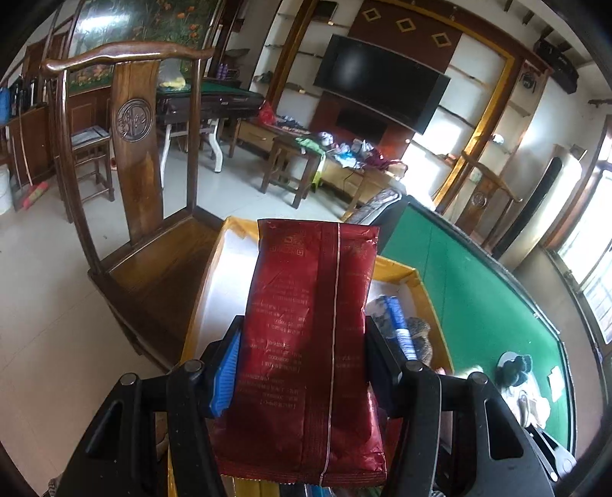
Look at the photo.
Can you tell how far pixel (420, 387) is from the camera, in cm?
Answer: I'd say 6.1 centimetres.
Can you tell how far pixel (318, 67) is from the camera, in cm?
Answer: I'd say 184.2 centimetres.
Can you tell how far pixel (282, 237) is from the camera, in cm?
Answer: I'd say 12.5 centimetres.
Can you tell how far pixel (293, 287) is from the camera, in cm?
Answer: I'd say 11.1 centimetres.
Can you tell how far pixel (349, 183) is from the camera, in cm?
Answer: I'd say 191.8 centimetres.
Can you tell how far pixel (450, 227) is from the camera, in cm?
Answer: I'd say 53.8 centimetres.
